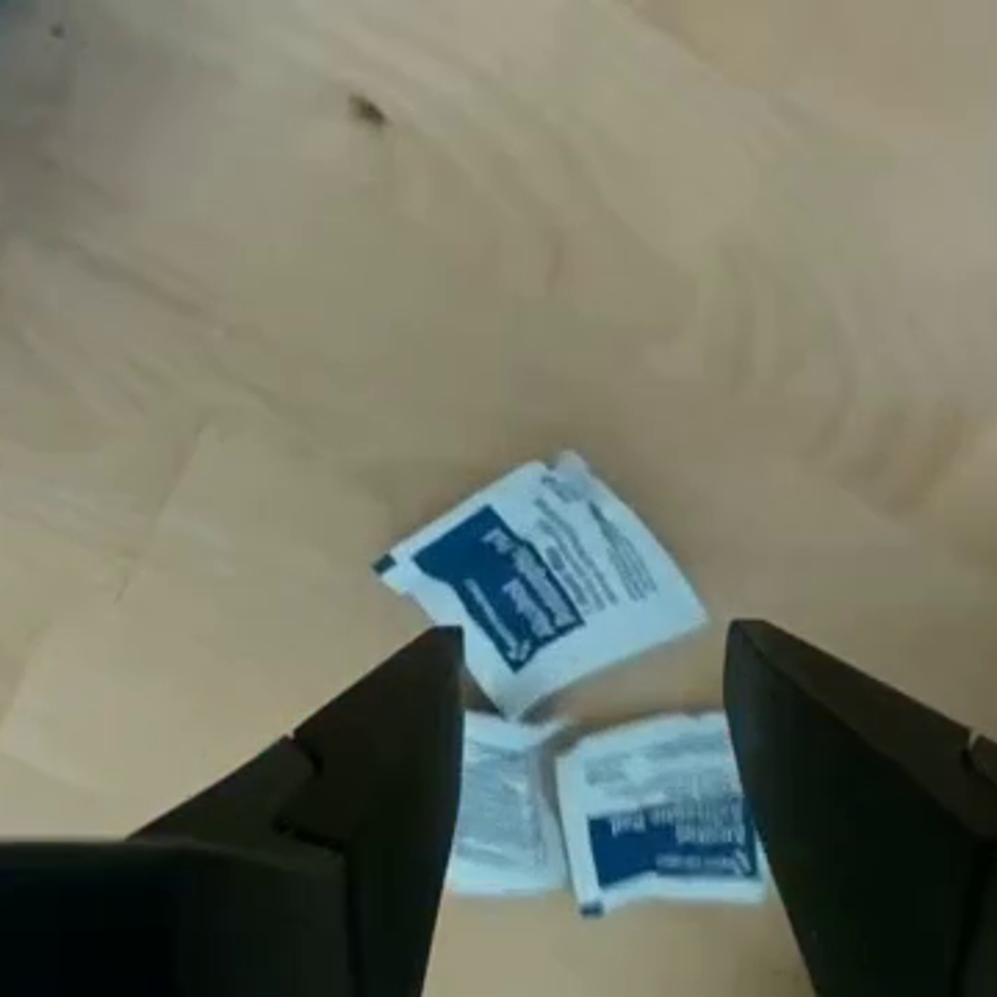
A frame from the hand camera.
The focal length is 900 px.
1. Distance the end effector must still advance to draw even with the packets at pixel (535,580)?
62 millimetres.
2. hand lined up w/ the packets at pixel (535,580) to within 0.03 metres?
Yes.
